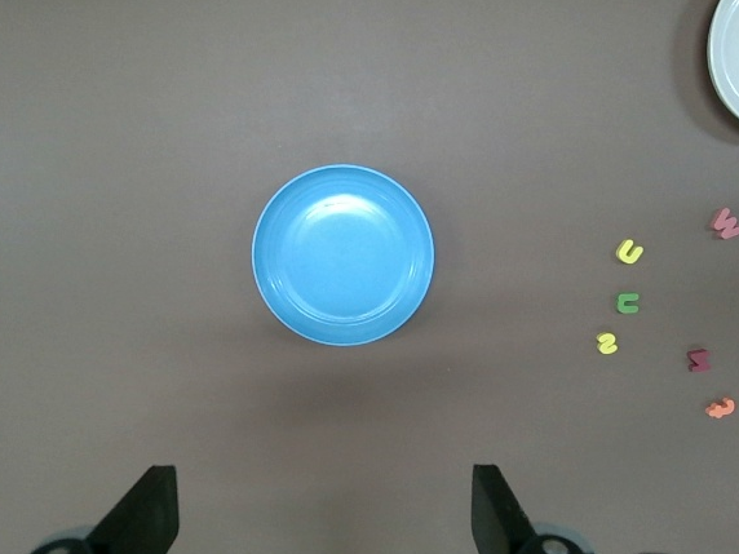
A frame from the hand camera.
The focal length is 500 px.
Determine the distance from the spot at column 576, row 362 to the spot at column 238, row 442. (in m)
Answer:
Approx. 0.416 metres.
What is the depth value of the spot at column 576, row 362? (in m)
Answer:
Approx. 0.594 metres.
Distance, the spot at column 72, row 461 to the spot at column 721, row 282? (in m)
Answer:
Approx. 0.802 metres.
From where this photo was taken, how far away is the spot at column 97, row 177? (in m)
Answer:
Approx. 0.547 metres.
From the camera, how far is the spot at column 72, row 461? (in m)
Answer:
Approx. 0.595 metres.
